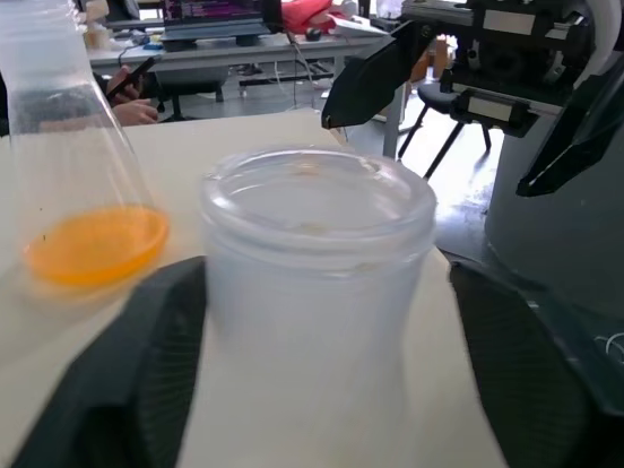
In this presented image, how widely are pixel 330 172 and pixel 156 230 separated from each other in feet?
0.795

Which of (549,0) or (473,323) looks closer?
(473,323)

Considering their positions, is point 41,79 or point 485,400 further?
point 41,79

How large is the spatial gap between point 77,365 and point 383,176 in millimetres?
76

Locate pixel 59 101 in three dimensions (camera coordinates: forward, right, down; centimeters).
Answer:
(24.6, -14.2, -7.5)

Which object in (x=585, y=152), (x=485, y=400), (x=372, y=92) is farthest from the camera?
(x=372, y=92)

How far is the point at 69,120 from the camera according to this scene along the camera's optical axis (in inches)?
9.90

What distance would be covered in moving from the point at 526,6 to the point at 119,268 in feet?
0.891

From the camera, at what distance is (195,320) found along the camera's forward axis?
0.083m

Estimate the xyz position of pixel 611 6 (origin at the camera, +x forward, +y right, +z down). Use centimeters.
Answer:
(17.7, 11.7, -8.9)

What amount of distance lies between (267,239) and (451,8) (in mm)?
194

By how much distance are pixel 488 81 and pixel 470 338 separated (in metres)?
0.184

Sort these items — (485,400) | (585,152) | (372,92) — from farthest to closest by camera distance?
1. (372,92)
2. (585,152)
3. (485,400)

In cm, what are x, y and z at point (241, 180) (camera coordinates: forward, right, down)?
(10.3, -1.6, -1.2)

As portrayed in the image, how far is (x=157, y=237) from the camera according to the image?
316mm

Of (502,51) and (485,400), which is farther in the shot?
(502,51)

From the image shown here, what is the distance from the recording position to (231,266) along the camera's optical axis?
0.087 meters

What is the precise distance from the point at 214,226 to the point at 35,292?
0.263 meters

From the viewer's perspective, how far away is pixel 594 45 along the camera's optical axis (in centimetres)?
19.1

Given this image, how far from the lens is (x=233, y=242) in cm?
8.4

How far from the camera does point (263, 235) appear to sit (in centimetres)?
8.0

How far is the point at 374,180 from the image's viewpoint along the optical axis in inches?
4.24

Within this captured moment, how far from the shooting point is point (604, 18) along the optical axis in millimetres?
180
